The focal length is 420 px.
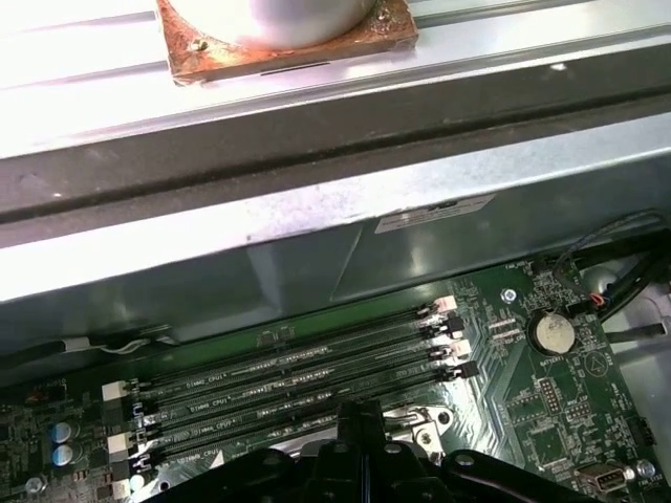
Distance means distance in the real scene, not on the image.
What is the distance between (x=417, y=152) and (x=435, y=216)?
4.8cm

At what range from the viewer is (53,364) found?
16.4 centimetres

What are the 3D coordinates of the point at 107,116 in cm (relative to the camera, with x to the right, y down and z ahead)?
(-13.1, -8.1, 23.8)

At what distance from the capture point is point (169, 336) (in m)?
0.18

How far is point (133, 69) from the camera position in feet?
0.83

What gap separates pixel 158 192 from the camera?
0.182 ft

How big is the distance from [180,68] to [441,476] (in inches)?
9.98

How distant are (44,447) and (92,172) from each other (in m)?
0.18

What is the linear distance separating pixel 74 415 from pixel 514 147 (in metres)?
0.21

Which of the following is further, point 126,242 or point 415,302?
point 415,302

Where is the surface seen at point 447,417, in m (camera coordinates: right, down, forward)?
(0.054, 0.076, 0.197)

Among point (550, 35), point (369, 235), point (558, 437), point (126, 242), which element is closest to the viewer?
point (126, 242)

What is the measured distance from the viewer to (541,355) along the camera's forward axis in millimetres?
209

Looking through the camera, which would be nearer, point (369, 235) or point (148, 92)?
point (369, 235)

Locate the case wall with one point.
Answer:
(316, 240)

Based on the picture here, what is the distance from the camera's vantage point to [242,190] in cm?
5.7

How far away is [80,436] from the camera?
181 mm

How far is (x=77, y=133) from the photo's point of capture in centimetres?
23.8
